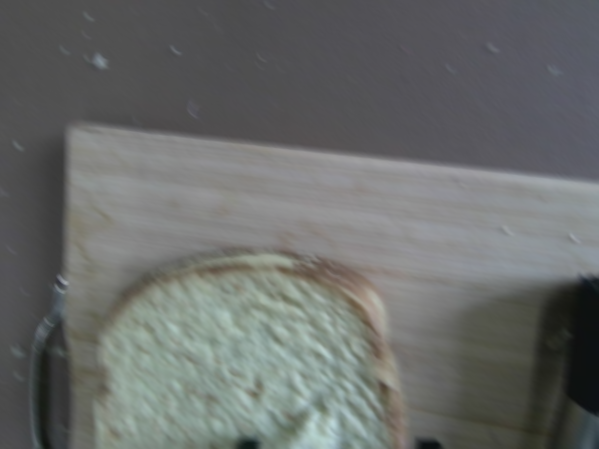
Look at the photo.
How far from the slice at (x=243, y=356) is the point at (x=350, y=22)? ~0.124 m
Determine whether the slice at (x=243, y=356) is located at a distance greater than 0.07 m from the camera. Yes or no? yes
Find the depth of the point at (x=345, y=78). About 0.156 m.
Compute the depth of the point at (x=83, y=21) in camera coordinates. It's roughly 0.171 m from the lens.
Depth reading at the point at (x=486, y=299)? It's 0.140 m away.
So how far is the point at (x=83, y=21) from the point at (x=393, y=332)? Around 0.169 m, point to point.
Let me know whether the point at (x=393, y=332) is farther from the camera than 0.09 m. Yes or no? yes
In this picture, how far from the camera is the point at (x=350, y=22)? Looks like 0.153 m.
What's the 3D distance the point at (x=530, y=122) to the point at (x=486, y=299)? Just about 0.062 m.
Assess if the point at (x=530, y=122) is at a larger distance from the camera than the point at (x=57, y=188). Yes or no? no
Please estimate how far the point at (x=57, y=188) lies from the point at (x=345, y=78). It comes to 0.128 m.
